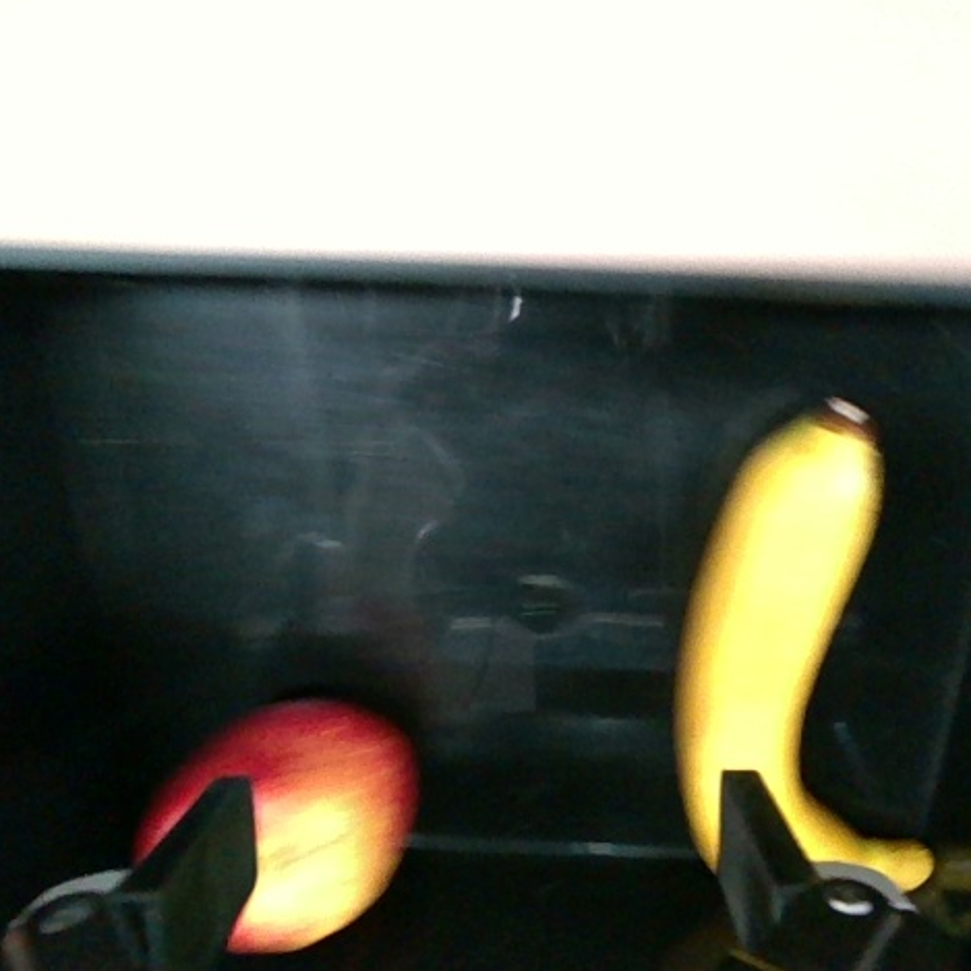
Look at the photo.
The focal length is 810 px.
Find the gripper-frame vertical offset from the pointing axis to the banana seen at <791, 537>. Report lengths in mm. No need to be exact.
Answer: Up: 41 mm
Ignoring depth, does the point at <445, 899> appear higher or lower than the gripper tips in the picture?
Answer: Lower
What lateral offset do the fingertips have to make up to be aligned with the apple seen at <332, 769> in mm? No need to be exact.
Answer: Left: 58 mm
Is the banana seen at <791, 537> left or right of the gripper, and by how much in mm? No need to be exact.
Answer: Right: 84 mm
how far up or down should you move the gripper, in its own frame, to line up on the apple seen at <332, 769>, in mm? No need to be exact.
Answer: Down: 36 mm
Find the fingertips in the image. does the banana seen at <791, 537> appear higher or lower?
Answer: Higher
